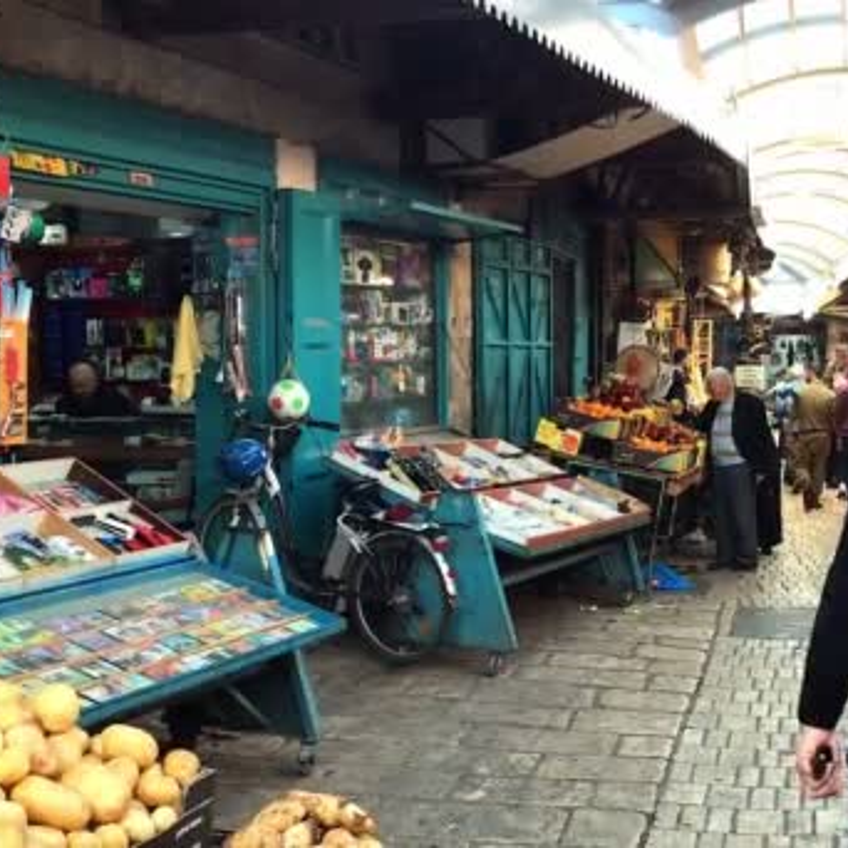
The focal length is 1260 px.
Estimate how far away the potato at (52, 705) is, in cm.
326.4
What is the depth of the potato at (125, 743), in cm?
326.6
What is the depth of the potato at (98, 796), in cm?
297.9
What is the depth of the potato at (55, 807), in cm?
285.7
